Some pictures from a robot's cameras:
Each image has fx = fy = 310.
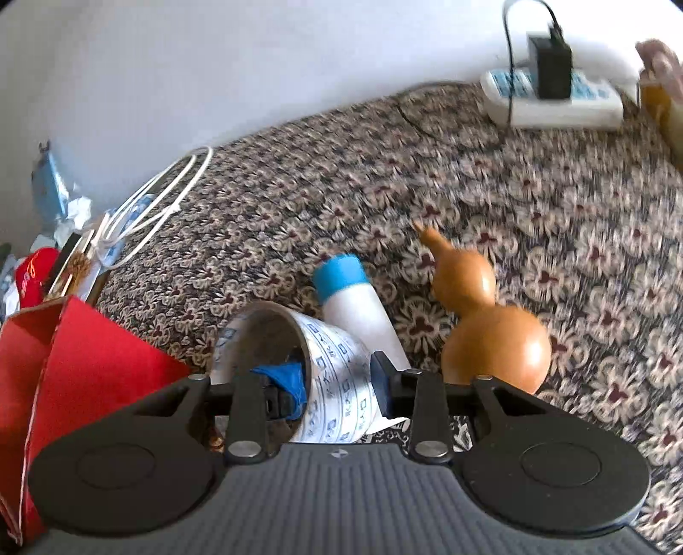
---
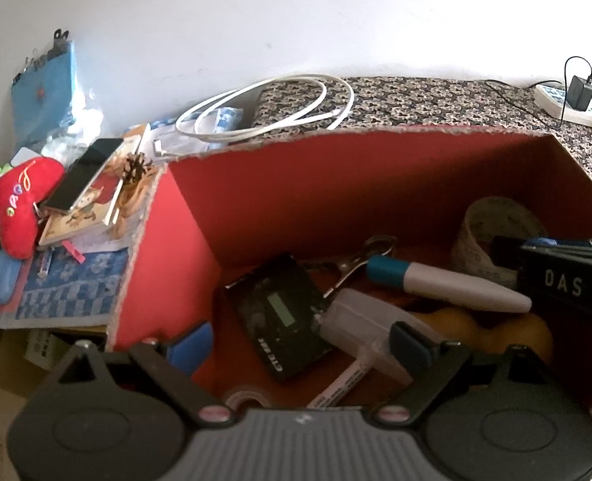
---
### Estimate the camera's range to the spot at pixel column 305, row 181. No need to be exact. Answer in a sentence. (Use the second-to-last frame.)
The spot at pixel column 305, row 181 has a depth from the camera of 34 centimeters.

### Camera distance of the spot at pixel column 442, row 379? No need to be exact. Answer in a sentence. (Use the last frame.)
The range from the camera to the spot at pixel column 442, row 379 is 7 centimeters.

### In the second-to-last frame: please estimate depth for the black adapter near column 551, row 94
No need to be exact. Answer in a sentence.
Judging by eye, the black adapter near column 551, row 94 is 22 centimeters from the camera.

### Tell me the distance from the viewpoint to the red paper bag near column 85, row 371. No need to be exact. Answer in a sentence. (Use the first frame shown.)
The picture puts the red paper bag near column 85, row 371 at a depth of 15 centimeters.

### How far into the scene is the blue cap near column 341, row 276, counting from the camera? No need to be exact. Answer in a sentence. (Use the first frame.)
In camera coordinates, the blue cap near column 341, row 276 has a depth of 22 centimeters.

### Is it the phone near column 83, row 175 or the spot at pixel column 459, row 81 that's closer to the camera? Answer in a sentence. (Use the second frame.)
Of the phone near column 83, row 175 and the spot at pixel column 459, row 81, the one in front from the camera's view is the phone near column 83, row 175.

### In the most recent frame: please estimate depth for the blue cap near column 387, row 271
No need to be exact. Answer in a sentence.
The depth at the blue cap near column 387, row 271 is 21 centimeters.

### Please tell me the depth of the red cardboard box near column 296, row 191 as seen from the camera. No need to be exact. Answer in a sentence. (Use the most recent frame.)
From where the picture was taken, the red cardboard box near column 296, row 191 is about 21 centimeters away.

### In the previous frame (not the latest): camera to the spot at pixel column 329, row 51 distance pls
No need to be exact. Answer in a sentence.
The spot at pixel column 329, row 51 appears at a camera distance of 36 centimeters.

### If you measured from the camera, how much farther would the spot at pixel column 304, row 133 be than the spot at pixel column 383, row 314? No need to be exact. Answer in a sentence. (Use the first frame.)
The spot at pixel column 304, row 133 is more remote from the camera than the spot at pixel column 383, row 314 by 21 centimeters.

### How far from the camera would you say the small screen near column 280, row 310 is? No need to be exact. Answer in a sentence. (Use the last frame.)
From the lens, the small screen near column 280, row 310 is about 22 centimeters away.

